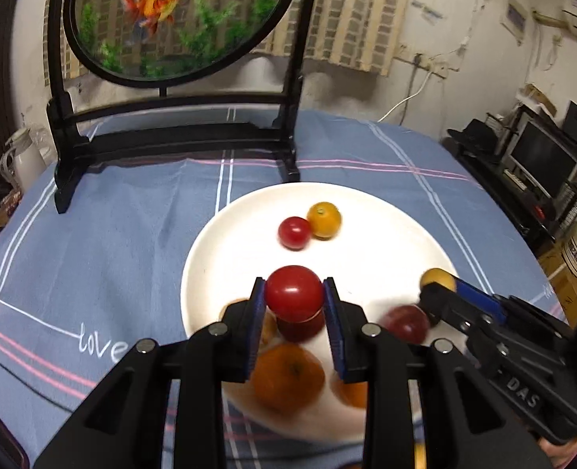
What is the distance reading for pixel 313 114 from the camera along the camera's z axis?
48.0cm

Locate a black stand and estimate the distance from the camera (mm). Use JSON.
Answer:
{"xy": [174, 137], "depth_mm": 288}

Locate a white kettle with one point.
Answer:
(19, 160)

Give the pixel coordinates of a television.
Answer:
(542, 160)

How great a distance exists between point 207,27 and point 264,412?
361 mm

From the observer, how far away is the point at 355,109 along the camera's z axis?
936mm

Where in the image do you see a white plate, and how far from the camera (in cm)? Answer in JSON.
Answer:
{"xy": [372, 216], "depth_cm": 27.0}

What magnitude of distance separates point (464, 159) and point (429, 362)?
1291 mm

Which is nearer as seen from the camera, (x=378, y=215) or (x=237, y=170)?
(x=378, y=215)

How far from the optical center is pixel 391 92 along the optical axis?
0.875 metres

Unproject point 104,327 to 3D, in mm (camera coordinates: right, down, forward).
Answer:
(-152, 79, 148)

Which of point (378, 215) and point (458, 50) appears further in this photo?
point (458, 50)

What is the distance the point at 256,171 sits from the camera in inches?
13.07

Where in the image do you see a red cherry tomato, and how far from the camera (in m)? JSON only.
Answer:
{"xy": [293, 291], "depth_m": 0.106}

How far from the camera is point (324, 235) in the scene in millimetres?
244

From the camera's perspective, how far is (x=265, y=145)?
32.8cm

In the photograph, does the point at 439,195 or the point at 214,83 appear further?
the point at 214,83

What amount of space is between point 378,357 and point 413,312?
0.121 meters

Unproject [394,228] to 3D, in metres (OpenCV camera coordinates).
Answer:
(0.121, -0.005, 0.261)

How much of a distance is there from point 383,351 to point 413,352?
0.049ft

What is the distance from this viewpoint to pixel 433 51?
72.2cm

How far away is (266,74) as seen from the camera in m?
0.785
